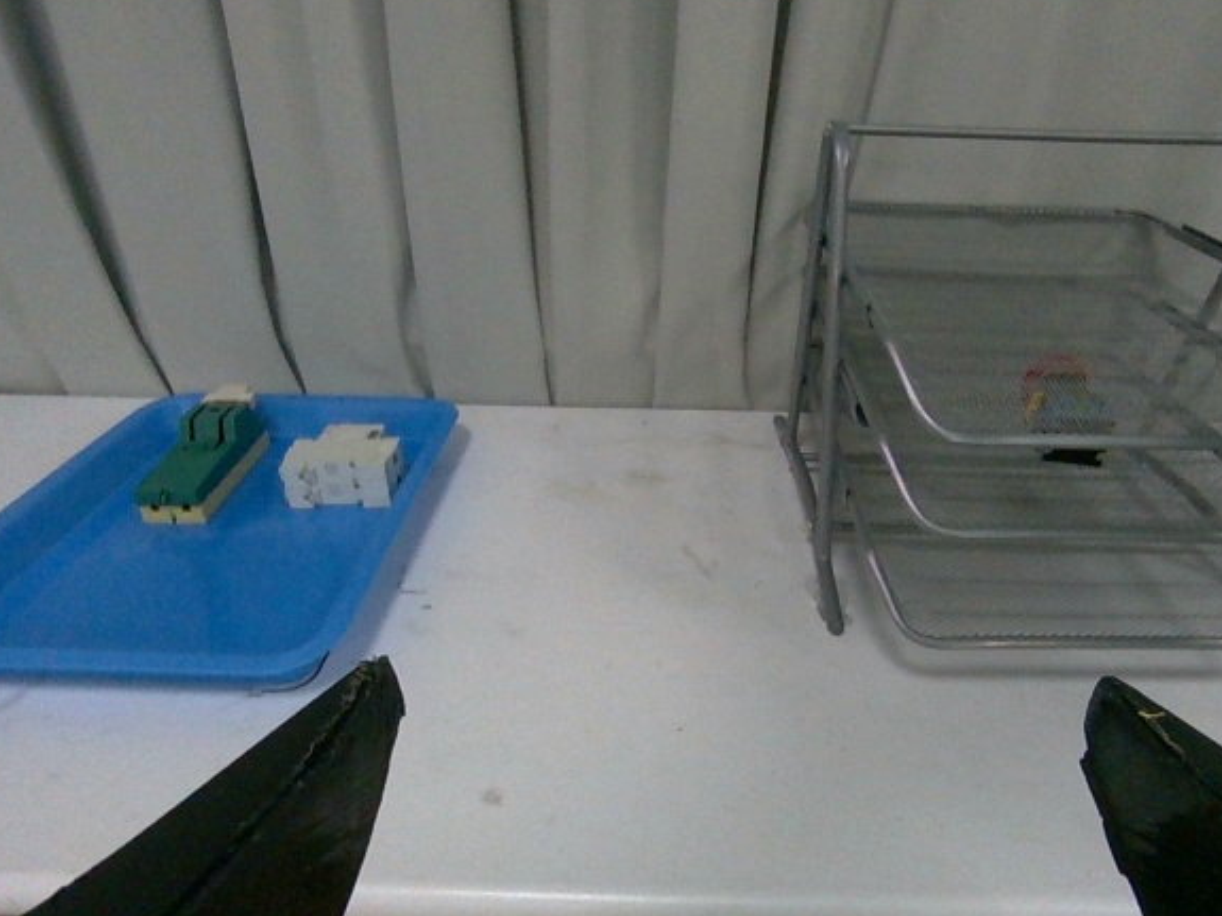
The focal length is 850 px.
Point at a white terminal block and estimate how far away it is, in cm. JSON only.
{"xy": [341, 468], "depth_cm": 59.3}
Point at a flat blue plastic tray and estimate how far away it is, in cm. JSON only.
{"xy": [100, 596], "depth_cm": 51.9}
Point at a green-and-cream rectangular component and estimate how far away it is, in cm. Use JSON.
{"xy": [202, 460], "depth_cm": 61.0}
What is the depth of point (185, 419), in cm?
64.4
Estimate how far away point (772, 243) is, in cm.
65.1
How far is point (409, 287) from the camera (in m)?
0.691
